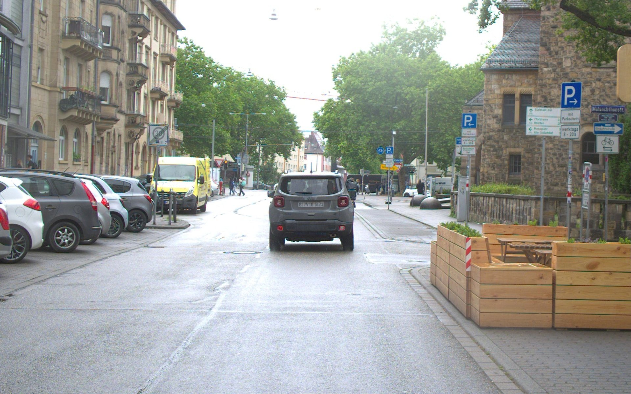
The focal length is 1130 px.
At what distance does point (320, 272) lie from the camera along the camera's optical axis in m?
18.4

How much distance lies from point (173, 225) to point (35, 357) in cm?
2324

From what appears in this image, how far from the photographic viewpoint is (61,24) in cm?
5822

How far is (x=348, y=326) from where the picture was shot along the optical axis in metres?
11.9

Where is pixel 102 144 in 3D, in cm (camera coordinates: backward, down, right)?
(-6967, -295, -1308)

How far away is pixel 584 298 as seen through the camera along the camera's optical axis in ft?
37.4

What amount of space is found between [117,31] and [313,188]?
5264 cm

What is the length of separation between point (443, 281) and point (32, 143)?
1632 inches

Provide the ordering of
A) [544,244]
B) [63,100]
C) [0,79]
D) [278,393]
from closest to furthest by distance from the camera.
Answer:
[278,393] < [544,244] < [0,79] < [63,100]

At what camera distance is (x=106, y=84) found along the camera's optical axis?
6991 cm

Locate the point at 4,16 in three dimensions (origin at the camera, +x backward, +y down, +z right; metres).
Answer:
(-44.03, -6.86, -12.08)

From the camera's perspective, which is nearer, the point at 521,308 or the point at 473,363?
the point at 473,363

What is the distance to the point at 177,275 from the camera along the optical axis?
17585 millimetres

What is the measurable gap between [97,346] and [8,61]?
37451 mm

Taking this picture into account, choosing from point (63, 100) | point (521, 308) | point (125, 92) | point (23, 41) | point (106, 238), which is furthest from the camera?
point (125, 92)

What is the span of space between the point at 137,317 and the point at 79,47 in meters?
48.8

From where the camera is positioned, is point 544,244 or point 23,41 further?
point 23,41

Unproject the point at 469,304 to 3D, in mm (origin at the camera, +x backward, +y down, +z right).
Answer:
(-12606, 1243, 1745)

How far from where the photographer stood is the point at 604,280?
37.4ft

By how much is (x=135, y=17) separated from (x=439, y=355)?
71.9 metres

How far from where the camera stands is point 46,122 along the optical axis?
57.0 m

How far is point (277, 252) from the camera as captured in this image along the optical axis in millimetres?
22944
